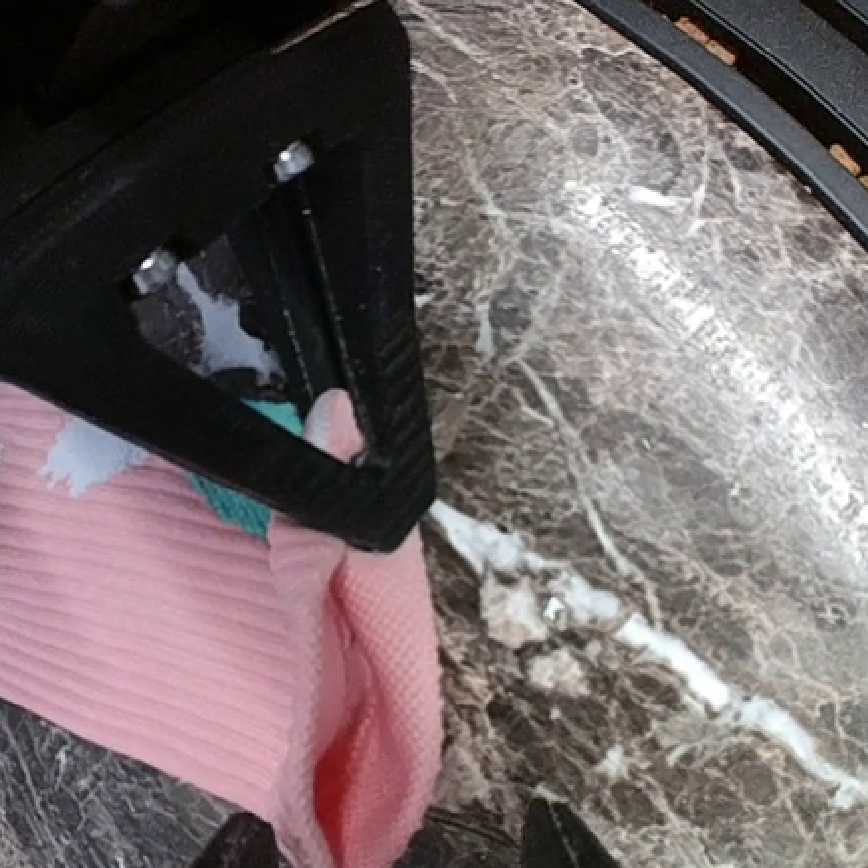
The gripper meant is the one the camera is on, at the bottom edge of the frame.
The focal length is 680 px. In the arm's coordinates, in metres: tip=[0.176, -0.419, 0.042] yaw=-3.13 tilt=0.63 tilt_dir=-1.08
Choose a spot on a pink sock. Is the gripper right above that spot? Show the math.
Pink sock: at (258, 688)
Going straight down, the gripper lands at: (436, 798)
Offset right in the image: about -0.037 m
Offset up in the image: about 0.017 m
Image right, in the arm's axes = (cos(yaw), sin(yaw)) = (cos(-3.13), sin(-3.13)) = (-1.000, -0.012)
Image up, in the arm's axes = (-sin(yaw), cos(yaw)) = (0.012, -1.000)
Move = offset right * image right + offset up * image up = -0.037 * (-1.000, -0.012) + 0.017 * (0.012, -1.000) = (0.037, -0.017) m
Goal = tip + move = (0.176, -0.419) + (0.037, -0.017) = (0.213, -0.436) m
Distance to move = sqrt(0.037^2 + (-0.017)^2) = 0.041 m
Lined up (within 0.02 m)? 0.041 >= 0.02, so no
